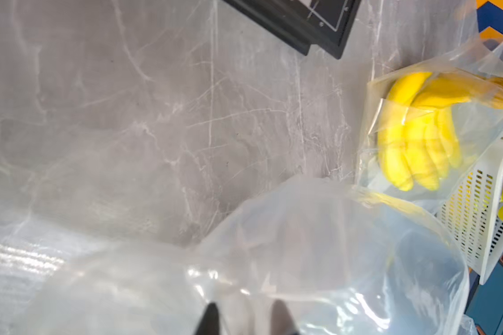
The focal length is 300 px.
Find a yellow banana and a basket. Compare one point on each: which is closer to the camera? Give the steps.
Yellow banana: pixel (408, 84), depth ≈ 35.4 cm
Basket: pixel (483, 234), depth ≈ 51.6 cm
Depths: 35.4 < 51.6
Answer: yellow banana
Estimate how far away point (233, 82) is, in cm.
23.0
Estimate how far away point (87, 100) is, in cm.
17.2
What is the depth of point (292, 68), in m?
0.264
